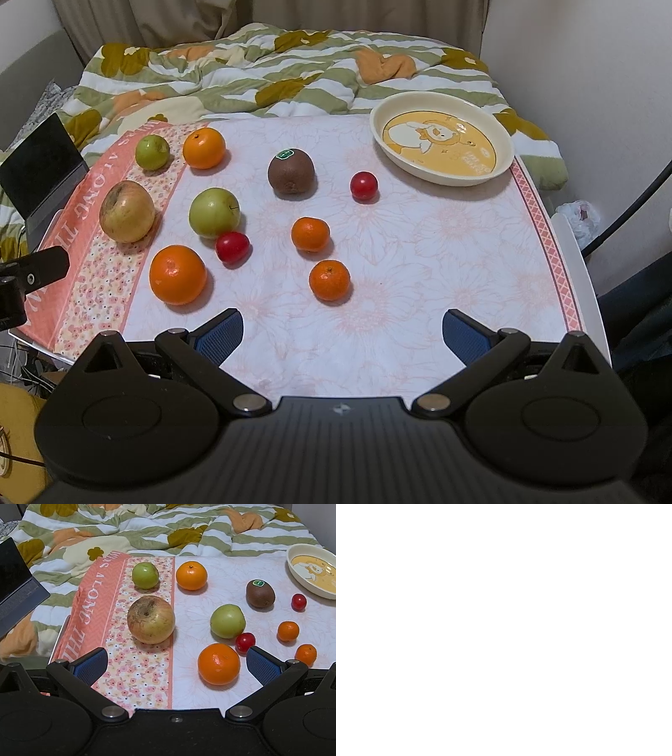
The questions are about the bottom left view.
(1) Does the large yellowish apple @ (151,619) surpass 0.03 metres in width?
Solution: Yes.
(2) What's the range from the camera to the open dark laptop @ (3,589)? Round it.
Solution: 0.68 metres.
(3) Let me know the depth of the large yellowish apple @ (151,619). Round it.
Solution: 0.30 metres.
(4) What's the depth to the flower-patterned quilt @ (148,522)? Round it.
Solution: 0.98 metres.
